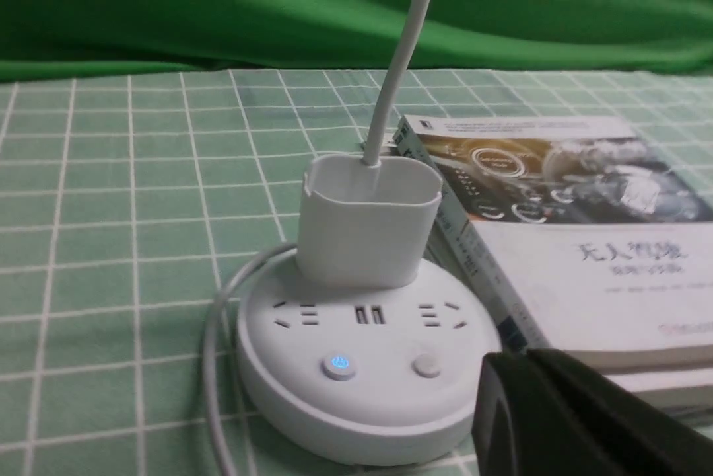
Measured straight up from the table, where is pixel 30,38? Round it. approximately 3 cm
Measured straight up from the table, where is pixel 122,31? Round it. approximately 4 cm
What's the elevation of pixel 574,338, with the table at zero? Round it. approximately 5 cm
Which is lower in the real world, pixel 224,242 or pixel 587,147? pixel 224,242
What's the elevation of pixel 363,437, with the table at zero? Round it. approximately 3 cm
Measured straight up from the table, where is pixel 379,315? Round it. approximately 4 cm
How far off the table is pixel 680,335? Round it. approximately 5 cm
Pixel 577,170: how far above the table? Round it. approximately 4 cm
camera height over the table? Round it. approximately 26 cm
